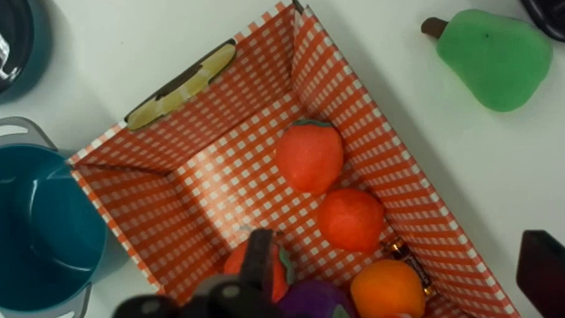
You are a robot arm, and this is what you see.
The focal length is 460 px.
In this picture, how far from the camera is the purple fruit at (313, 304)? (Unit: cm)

31.1 cm

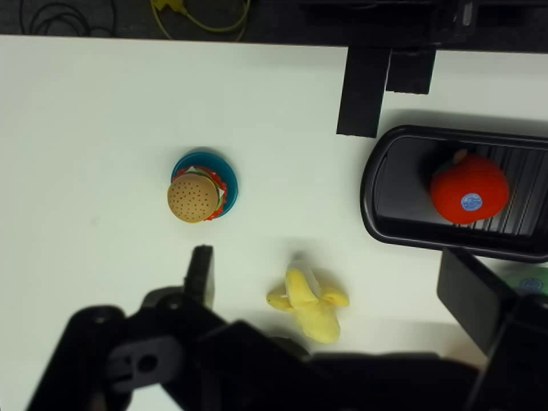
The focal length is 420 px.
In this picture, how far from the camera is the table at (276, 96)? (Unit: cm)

55.3 cm

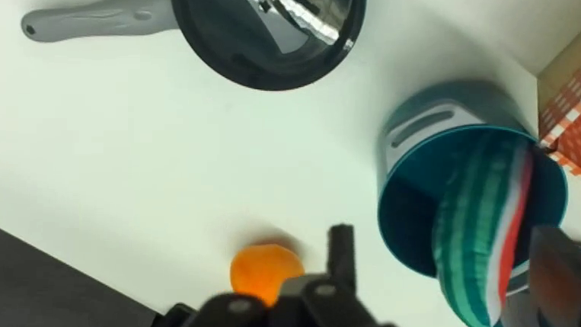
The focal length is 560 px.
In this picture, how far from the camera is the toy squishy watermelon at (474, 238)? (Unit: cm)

30.0 cm

